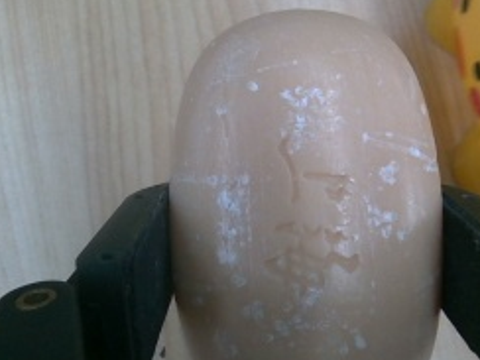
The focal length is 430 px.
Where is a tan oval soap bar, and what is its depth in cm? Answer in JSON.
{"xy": [305, 187], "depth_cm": 7.4}
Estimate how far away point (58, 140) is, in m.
0.162
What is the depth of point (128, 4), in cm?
17.1
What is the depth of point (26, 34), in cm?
16.9
